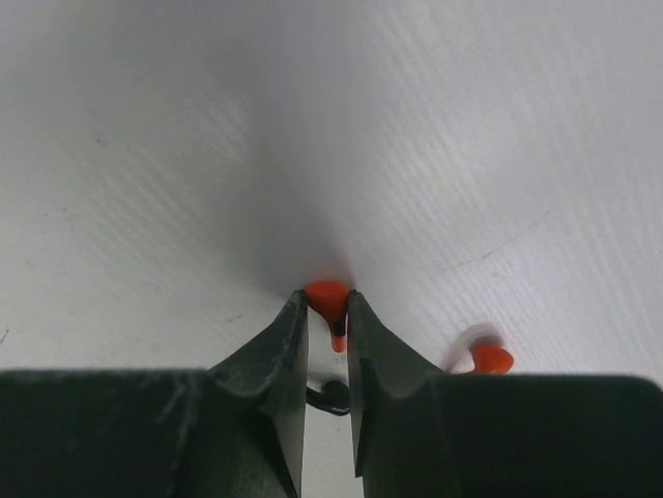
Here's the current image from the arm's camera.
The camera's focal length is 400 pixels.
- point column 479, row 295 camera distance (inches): 6
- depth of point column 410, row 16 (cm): 10
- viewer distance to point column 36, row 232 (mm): 135
